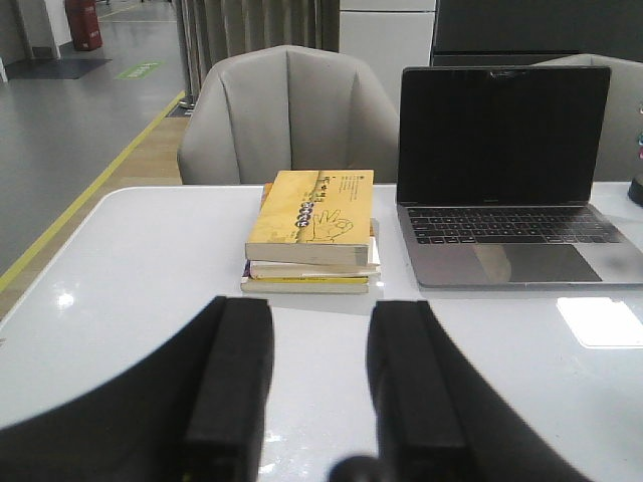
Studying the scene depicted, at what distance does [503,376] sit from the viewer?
1.573 ft

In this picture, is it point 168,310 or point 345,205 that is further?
point 345,205

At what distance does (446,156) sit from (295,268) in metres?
0.312

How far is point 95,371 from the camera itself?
48.8cm

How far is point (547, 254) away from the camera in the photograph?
0.645 meters

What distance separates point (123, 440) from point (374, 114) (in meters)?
1.015

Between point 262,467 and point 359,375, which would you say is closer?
point 262,467

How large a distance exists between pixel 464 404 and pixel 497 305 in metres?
0.528

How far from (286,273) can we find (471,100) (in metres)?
0.373

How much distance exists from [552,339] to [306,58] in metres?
0.786

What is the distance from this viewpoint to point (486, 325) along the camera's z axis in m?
0.541

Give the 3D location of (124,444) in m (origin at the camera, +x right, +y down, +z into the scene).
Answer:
(-0.025, 0.028, 0.063)

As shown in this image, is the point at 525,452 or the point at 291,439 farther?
the point at 291,439

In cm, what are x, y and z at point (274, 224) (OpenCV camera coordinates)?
(-5.9, 0.7, 61.2)

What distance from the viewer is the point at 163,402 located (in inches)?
2.87

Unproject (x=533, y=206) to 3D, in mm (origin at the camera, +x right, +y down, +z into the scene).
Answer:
(325, -19, 761)

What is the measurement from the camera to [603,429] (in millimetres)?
426

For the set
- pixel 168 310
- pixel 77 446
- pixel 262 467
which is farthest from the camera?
pixel 168 310

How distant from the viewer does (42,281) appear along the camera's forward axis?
2.024 feet

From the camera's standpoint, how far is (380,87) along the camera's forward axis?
1.070m

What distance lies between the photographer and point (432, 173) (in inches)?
29.70

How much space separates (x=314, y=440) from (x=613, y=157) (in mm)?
891

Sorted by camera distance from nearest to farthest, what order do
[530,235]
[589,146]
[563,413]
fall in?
1. [563,413]
2. [530,235]
3. [589,146]
